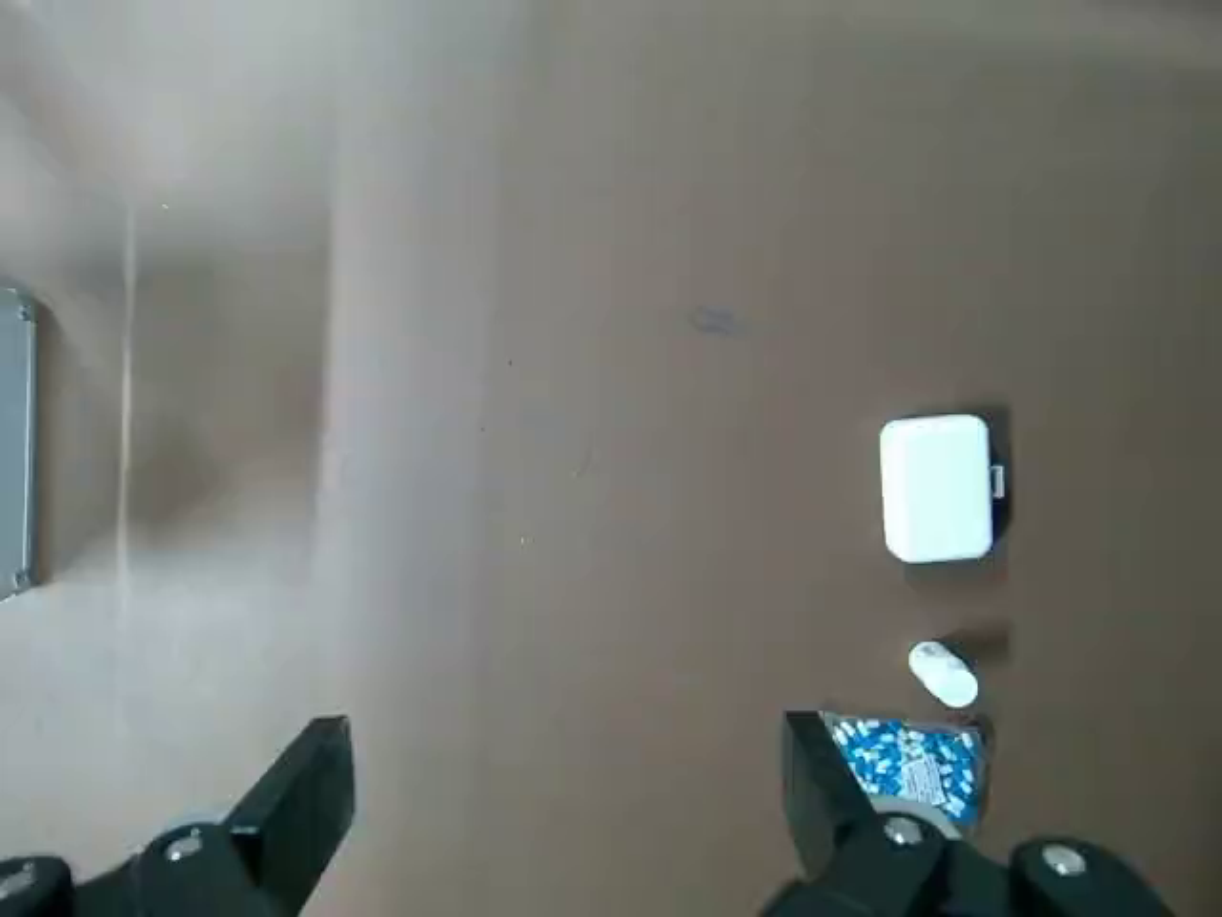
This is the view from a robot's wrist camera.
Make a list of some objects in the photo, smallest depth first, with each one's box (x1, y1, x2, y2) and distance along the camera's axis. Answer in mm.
1. white square box: [880, 415, 1001, 564], 541 mm
2. small white cylinder: [909, 642, 980, 709], 548 mm
3. gray metal object: [0, 281, 38, 600], 568 mm
4. blue and white packet: [823, 713, 987, 831], 592 mm

